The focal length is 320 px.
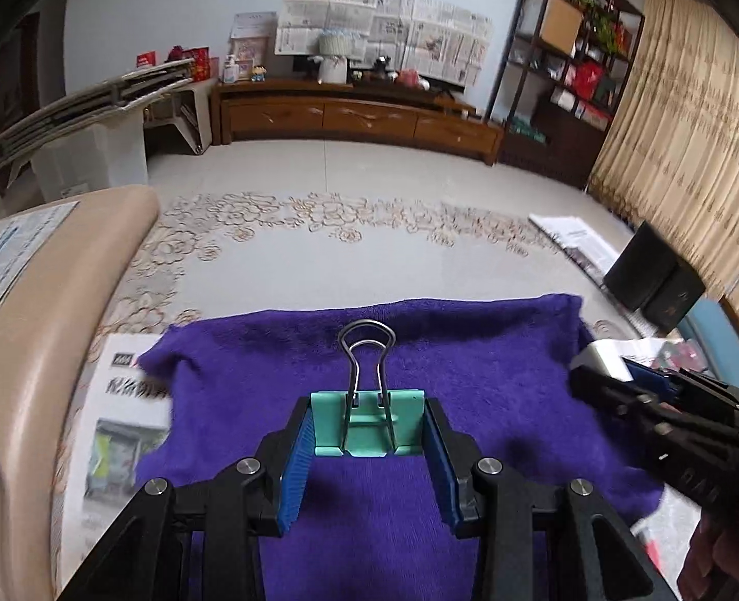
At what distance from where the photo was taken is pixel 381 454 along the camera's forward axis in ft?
0.344

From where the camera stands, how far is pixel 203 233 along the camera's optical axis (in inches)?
12.26

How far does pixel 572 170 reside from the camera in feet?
6.914

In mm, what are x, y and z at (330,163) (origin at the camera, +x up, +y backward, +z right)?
(703, -1511, -195)

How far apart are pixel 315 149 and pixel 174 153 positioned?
880 millimetres

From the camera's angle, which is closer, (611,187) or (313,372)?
(313,372)

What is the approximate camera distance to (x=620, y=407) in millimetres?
106

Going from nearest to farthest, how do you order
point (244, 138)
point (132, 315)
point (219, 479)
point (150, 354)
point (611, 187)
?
point (219, 479) → point (150, 354) → point (132, 315) → point (244, 138) → point (611, 187)

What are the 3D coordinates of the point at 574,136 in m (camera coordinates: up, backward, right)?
(1.335, -1.872, 1.603)

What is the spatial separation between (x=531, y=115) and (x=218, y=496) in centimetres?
287.2

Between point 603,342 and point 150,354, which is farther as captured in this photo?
point 150,354

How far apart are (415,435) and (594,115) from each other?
2.829m

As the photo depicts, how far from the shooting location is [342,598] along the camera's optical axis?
111mm

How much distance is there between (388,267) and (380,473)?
0.197 metres

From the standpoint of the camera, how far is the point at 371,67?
1549 mm

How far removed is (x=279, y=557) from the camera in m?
0.122

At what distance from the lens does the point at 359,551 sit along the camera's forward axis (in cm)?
13.2

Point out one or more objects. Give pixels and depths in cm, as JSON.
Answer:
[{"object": "mint-green binder clip", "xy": [367, 423], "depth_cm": 10.6}, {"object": "purple towel", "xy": [424, 534], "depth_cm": 14.3}]
